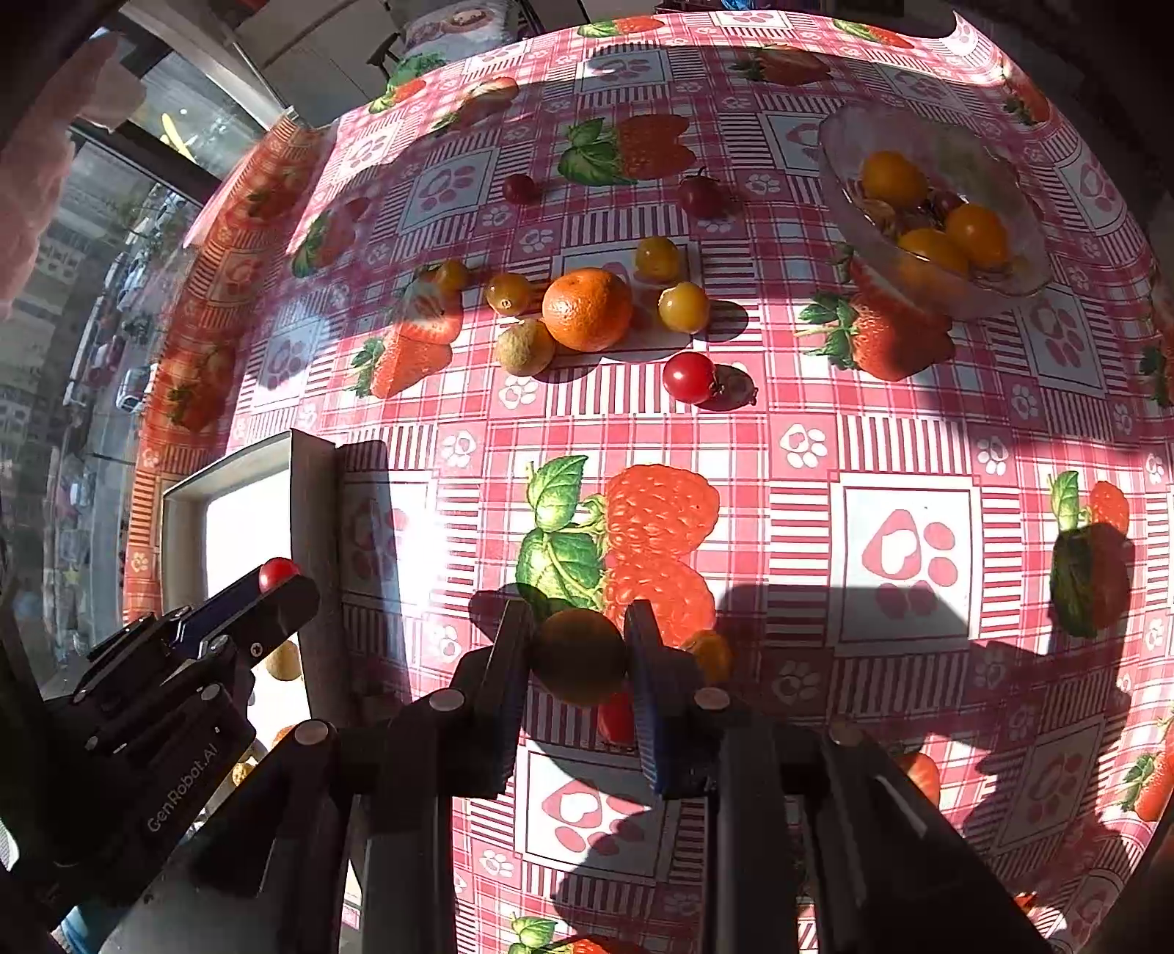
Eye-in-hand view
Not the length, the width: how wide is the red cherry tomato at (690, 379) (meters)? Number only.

0.021

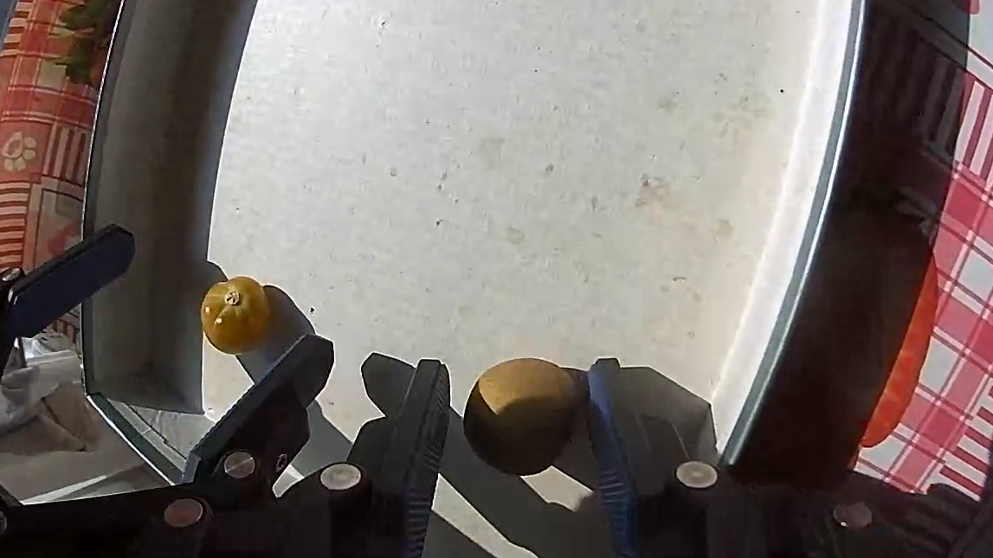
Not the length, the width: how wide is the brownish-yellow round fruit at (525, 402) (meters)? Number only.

0.025

